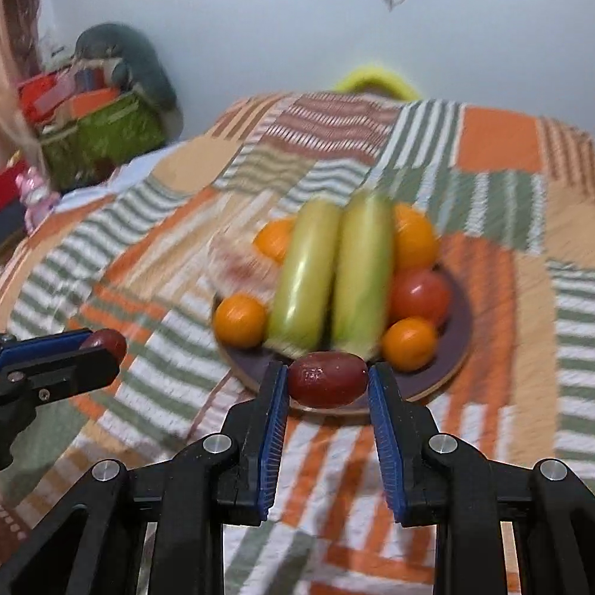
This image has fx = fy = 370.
Tell me how wide the small orange at pixel column 410, row 343 is. Measure in cm. Format: JSON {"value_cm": 3.5}
Compute the depth of the red tomato at pixel column 420, row 292 in camera coordinates. Measure in cm. Format: JSON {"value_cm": 23.9}
